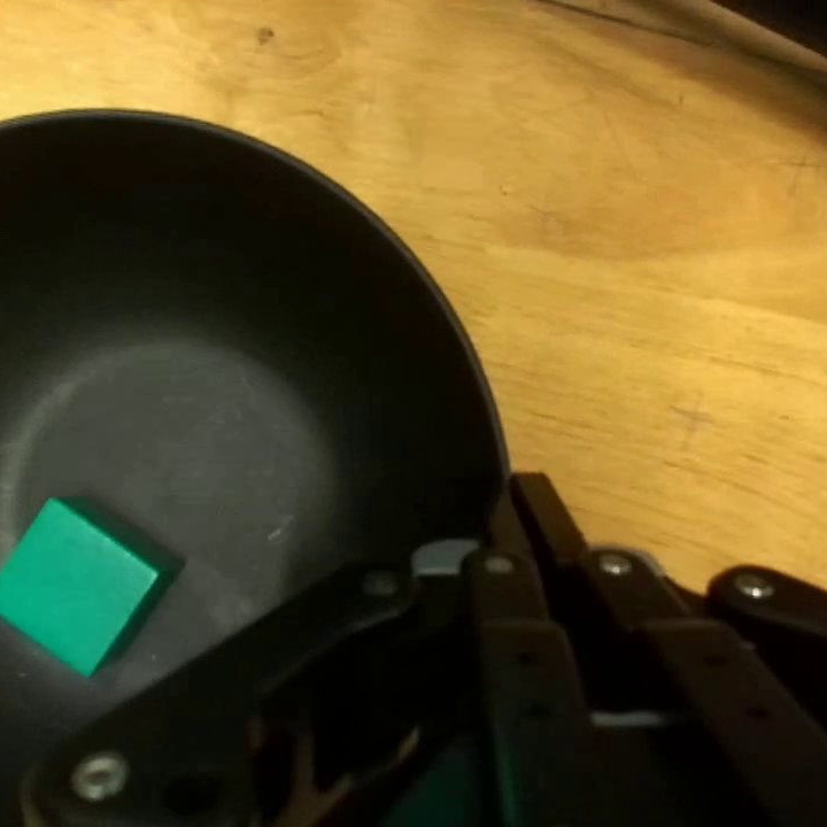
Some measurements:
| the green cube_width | 1.4 inches |
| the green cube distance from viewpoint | 8.1 inches |
